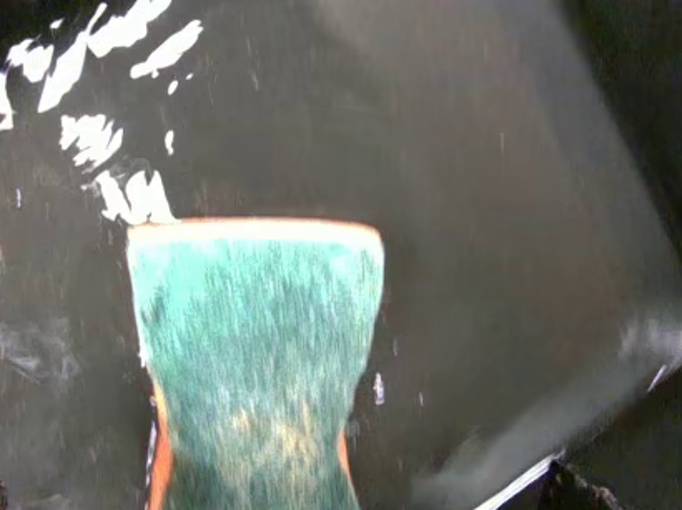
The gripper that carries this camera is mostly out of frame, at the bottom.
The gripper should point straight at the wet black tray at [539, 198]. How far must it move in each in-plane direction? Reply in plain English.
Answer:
Depth aside, aligning with the wet black tray at [539, 198] needs a move of 7.6 cm to the right and 3.2 cm up.
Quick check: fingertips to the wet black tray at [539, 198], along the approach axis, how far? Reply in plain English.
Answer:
The along-axis distance from the fingertips to the wet black tray at [539, 198] works out to 7.8 cm.
